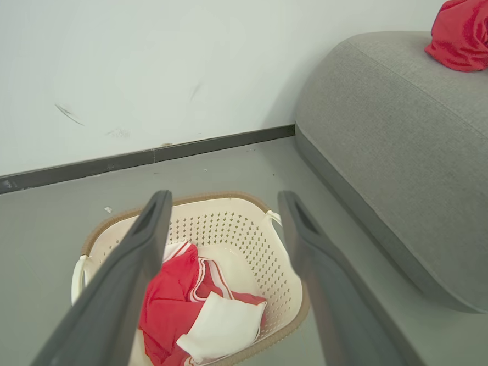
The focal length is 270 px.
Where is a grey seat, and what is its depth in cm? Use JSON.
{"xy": [443, 147], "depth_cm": 41.2}
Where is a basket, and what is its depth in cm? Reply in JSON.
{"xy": [221, 221], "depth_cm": 50.2}
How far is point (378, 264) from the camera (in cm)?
58.7
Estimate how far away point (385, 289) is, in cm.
54.8
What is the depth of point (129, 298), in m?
0.067
